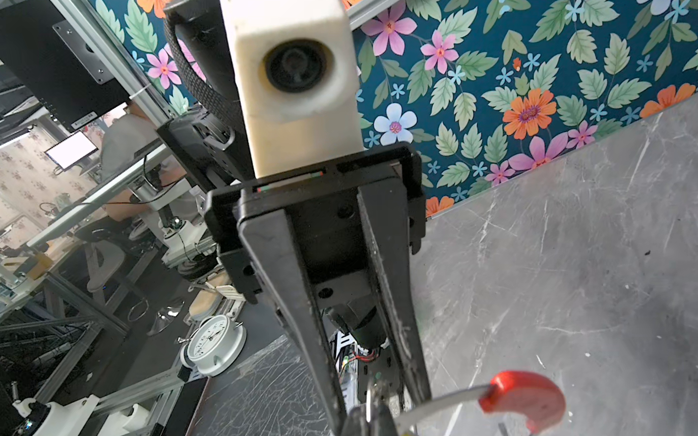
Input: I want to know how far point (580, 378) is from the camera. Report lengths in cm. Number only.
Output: 36.5
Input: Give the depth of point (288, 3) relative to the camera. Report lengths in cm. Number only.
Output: 9.3
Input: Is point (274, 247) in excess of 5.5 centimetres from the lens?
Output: Yes.
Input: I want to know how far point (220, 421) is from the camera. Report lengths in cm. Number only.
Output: 60.6
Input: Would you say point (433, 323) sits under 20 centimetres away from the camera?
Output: No.
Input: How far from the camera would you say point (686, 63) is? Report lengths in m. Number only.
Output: 0.617
